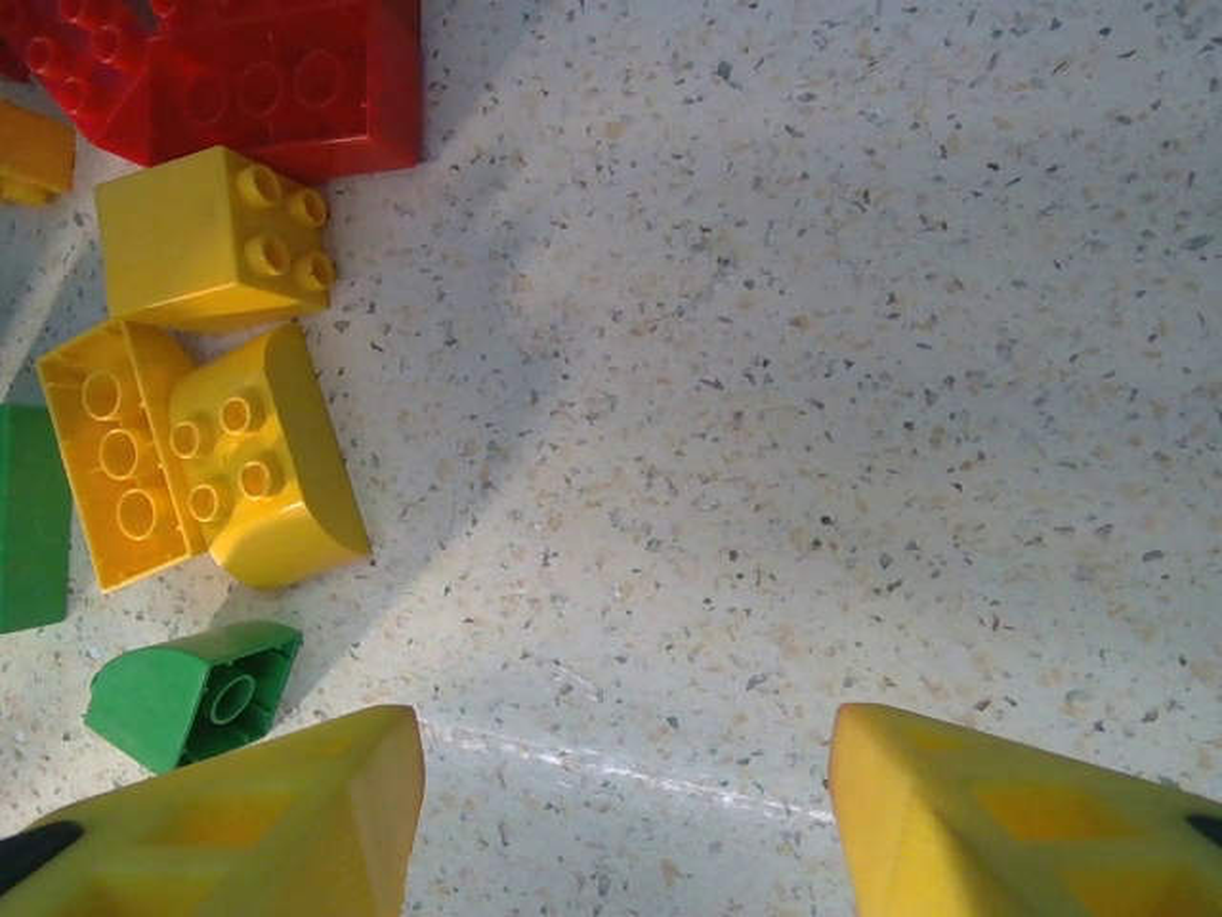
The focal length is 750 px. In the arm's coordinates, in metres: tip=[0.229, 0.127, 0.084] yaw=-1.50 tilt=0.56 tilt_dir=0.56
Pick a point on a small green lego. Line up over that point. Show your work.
Small green lego: at (193, 698)
Where the gripper would land: (718, 631)
Error right in the image ≈ -0.113 m
Error up in the image ≈ -0.015 m
Image right, in the arm's axes = (cos(yaw), sin(yaw)) = (cos(-1.50), sin(-1.50)) = (0.071, -0.997)
Image up, in the arm's axes = (-sin(yaw), cos(yaw)) = (0.997, 0.071)
Move = error right * image right + error up * image up = -0.113 * (0.071, -0.997) + (-0.015) * (0.997, 0.071) = (-0.023, 0.112) m
Goal = tip + move = (0.229, 0.127) + (-0.023, 0.112) = (0.206, 0.239) m
Distance to move = sqrt((-0.023)^2 + 0.112^2) = 0.114 m
Lined up already (within 0.02 m)? 0.114 >= 0.02, so no
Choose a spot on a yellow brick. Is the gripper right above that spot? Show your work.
Yellow brick: at (210, 237)
Where the gripper would land: (718, 631)
Error right in the image ≈ -0.106 m
Error up in the image ≈ 0.088 m
Image right, in the arm's axes = (cos(yaw), sin(yaw)) = (cos(-1.50), sin(-1.50)) = (0.071, -0.997)
Image up, in the arm's axes = (-sin(yaw), cos(yaw)) = (0.997, 0.071)
Move = error right * image right + error up * image up = -0.106 * (0.071, -0.997) + 0.088 * (0.997, 0.071) = (0.080, 0.112) m
Goal = tip + move = (0.229, 0.127) + (0.080, 0.112) = (0.309, 0.239) m
Distance to move = sqrt(0.080^2 + 0.112^2) = 0.138 m
Lined up (within 0.02 m)? 0.138 >= 0.02, so no
